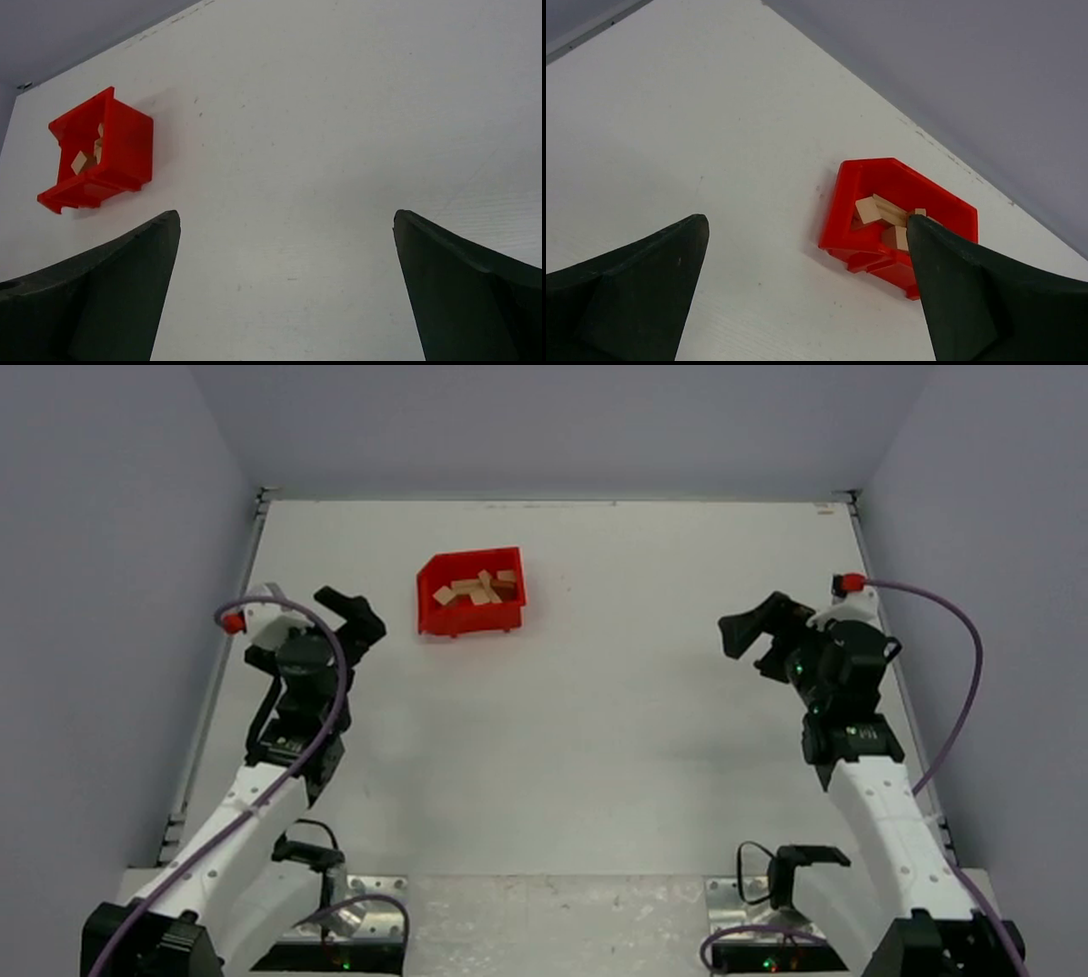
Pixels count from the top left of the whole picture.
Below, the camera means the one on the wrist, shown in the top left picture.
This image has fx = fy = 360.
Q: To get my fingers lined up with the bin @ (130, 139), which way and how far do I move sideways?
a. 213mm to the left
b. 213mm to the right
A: a
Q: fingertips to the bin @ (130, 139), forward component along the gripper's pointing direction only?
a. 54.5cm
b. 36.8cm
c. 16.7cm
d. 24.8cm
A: d
